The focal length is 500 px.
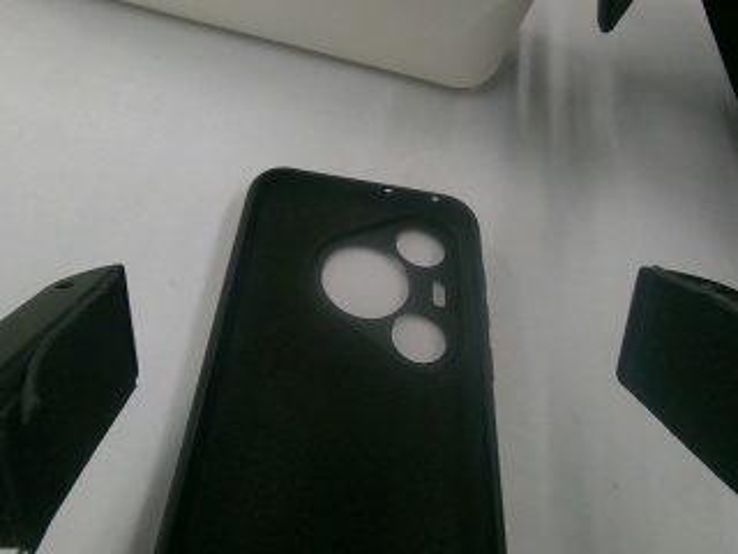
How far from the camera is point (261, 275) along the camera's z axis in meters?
0.154

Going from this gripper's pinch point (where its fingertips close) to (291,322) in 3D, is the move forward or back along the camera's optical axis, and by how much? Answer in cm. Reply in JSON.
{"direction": "forward", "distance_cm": 3.6}

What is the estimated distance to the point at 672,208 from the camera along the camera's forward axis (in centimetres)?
22.3

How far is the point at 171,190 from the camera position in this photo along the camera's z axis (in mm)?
169

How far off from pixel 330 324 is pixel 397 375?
0.025 metres

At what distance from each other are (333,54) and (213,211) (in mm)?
104

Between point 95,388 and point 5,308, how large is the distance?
8.3 cm

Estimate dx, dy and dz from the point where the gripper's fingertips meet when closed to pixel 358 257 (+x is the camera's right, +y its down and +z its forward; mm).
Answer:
(-3, -9, 58)

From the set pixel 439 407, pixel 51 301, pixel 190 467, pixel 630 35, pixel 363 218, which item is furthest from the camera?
pixel 630 35

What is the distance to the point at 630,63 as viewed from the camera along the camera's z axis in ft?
0.936

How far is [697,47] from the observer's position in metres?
0.313

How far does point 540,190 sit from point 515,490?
0.121 m

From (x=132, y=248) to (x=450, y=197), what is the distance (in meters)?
0.109

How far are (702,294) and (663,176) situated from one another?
0.179 meters

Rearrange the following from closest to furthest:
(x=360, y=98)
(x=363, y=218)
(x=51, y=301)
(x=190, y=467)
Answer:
(x=51, y=301)
(x=190, y=467)
(x=363, y=218)
(x=360, y=98)

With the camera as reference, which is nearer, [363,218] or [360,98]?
[363,218]

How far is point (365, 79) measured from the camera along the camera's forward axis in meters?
0.227

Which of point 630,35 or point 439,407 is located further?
point 630,35

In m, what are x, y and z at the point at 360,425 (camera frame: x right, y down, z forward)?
(-0.003, 0.040, 0.136)

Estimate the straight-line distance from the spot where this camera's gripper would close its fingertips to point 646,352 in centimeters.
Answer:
5.4

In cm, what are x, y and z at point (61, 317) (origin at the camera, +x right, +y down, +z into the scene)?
(-4.5, 0.6, 6.8)

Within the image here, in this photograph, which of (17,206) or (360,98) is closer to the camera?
(17,206)

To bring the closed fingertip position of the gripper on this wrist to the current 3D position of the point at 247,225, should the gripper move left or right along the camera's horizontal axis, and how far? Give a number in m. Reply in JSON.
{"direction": "left", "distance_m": 0.039}

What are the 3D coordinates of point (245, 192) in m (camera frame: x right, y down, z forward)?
(-0.044, -0.030, 0.176)

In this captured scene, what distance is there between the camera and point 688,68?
0.297 meters

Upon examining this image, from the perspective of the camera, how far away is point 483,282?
169 millimetres

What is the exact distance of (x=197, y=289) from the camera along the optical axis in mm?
150
